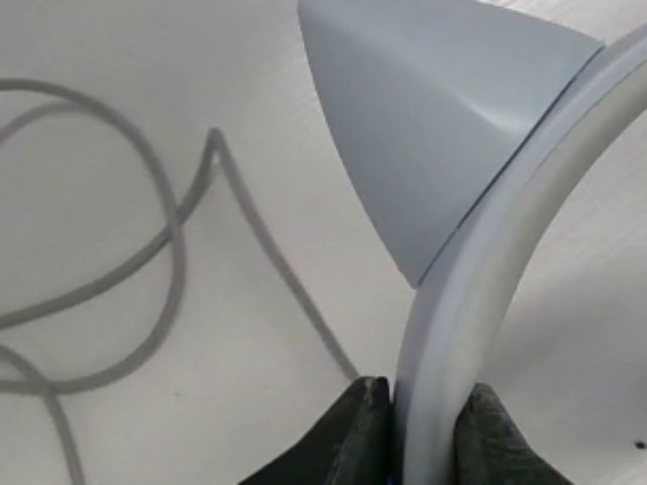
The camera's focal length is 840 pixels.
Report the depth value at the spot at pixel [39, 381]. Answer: approx. 32.2 centimeters
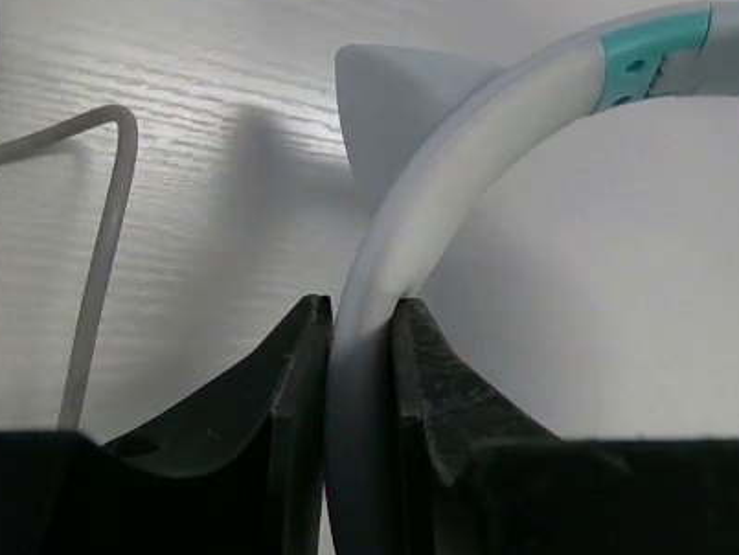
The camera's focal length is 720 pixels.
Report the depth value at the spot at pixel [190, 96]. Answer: approx. 19.2 centimeters
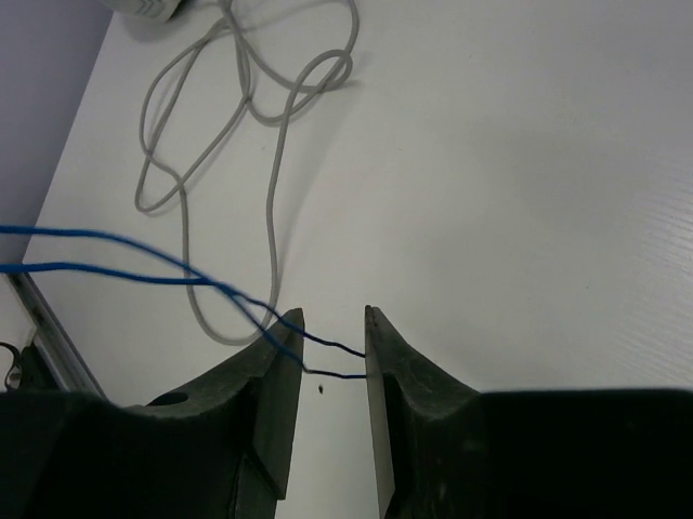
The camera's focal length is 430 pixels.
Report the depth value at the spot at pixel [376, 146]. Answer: approx. 25.4 centimeters
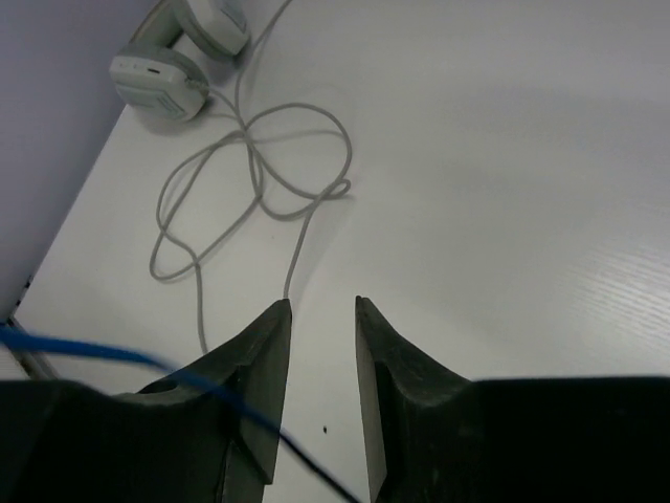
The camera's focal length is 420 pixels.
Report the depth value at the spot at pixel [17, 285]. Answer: approx. 62.5 centimeters
